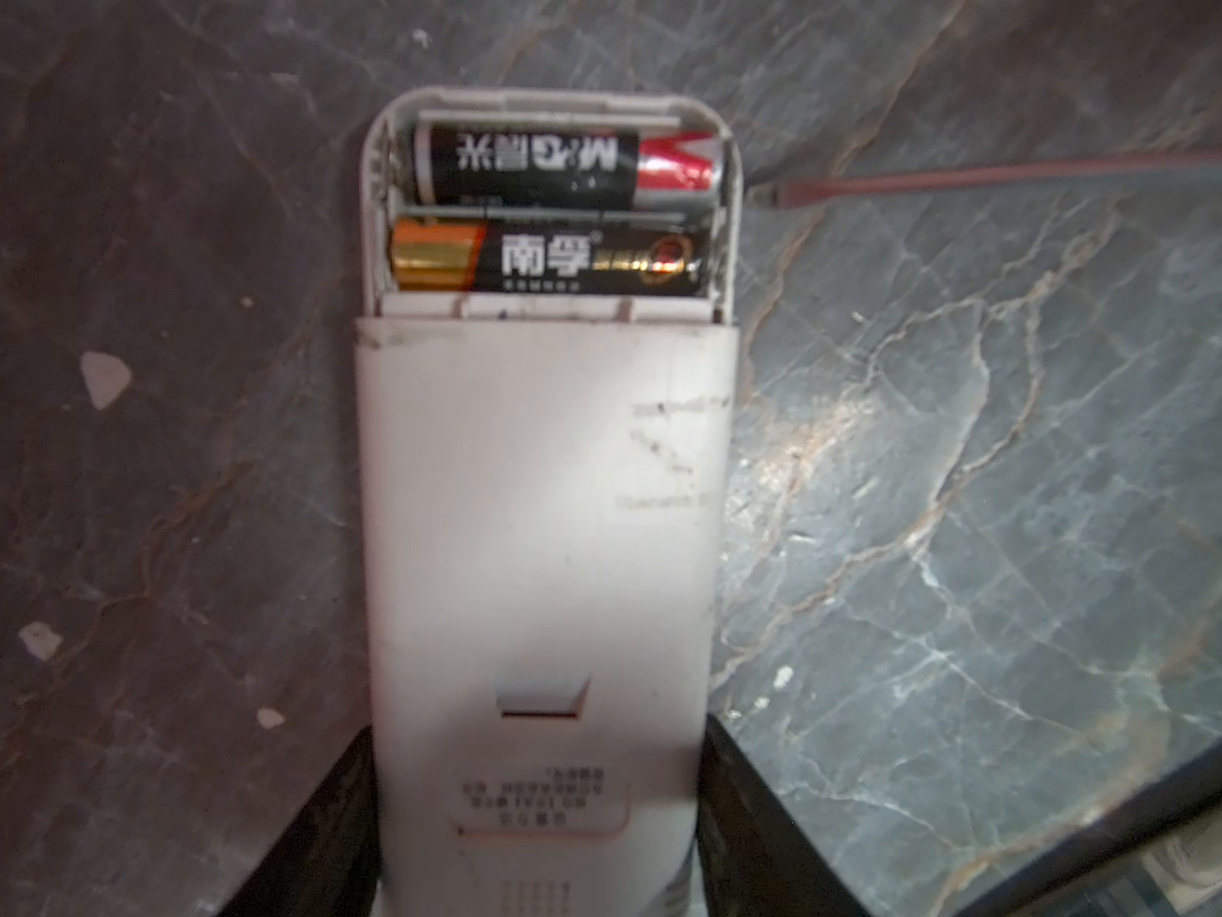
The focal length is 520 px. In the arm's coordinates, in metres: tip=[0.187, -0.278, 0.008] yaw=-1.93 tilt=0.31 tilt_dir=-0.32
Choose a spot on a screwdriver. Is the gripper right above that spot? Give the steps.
Screwdriver: at (1000, 170)
Where the gripper would land: (531, 753)
Offset right in the picture ~ 0.073 m
Offset up in the picture ~ 0.094 m
Picture right, in the arm's axes = (cos(yaw), sin(yaw)) = (cos(-1.93), sin(-1.93)) = (-0.352, -0.936)
Picture up, in the arm's axes = (-sin(yaw), cos(yaw)) = (0.936, -0.352)
Move = offset right * picture right + offset up * picture up = 0.073 * (-0.352, -0.936) + 0.094 * (0.936, -0.352) = (0.062, -0.101) m
Target = tip + move = (0.187, -0.278) + (0.062, -0.101) = (0.249, -0.379) m
Distance to move = sqrt(0.062**2 + (-0.101)**2) = 0.119 m
Lined up (within 0.02 m)? 0.119 >= 0.02, so no
